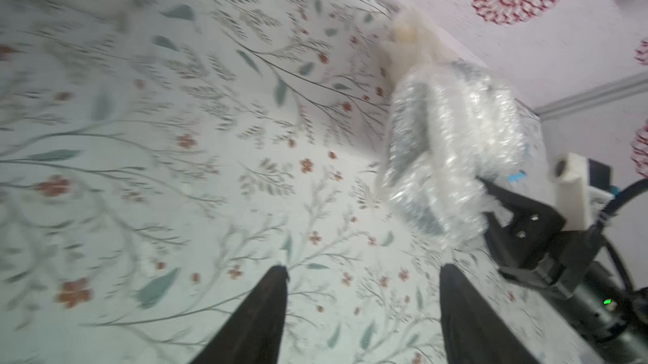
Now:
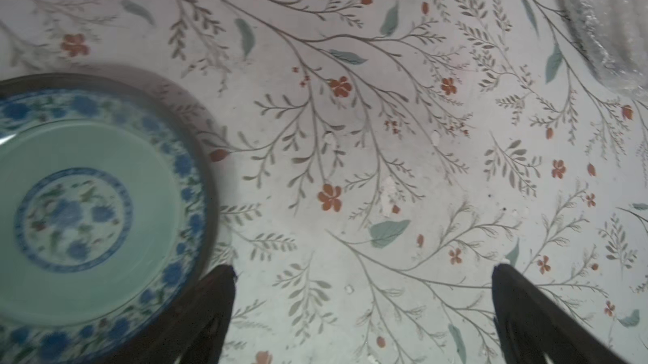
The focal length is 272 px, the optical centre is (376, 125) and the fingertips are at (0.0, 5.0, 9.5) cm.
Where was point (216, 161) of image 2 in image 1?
out of view
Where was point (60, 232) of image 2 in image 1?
out of view
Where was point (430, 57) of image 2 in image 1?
[158, 124]
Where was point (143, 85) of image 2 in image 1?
out of view
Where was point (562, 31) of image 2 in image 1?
[282, 67]
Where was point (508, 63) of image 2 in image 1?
[240, 104]
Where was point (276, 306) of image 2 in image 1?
out of view
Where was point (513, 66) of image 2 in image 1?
[245, 105]
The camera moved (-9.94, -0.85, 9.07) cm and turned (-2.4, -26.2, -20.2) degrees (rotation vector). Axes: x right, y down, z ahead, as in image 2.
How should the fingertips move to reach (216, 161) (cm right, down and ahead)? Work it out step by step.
In image 1: out of view, so can't triangulate
Depth ≈ 17.4 cm
Right of the camera = (x − centre x) × depth ÷ focal length = (216 − 376) × 17.4 ÷ 272 = -10.2 cm
Down from the camera = (y − centre y) × depth ÷ focal length = (161 − 125) × 17.4 ÷ 272 = 2.3 cm
Offset = (right, down, depth) − fingertips = (-10.2, 2.3, 17.4) − (0.0, 5.0, 9.5) = (-10.2, -2.7, 7.9) cm
Would the fingertips close on that exact spot? no
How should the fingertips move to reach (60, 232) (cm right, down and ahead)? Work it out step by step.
In image 1: out of view, so can't triangulate
Depth ≈ 15.3 cm
Right of the camera ≈ -17.9 cm
Down from the camera ≈ 5.7 cm
Offset = (right, down, depth) − fingertips = (-17.9, 5.7, 15.3) − (0.0, 5.0, 9.5) = (-17.9, 0.7, 5.8) cm
Would the fingertips close on that exact spot? no
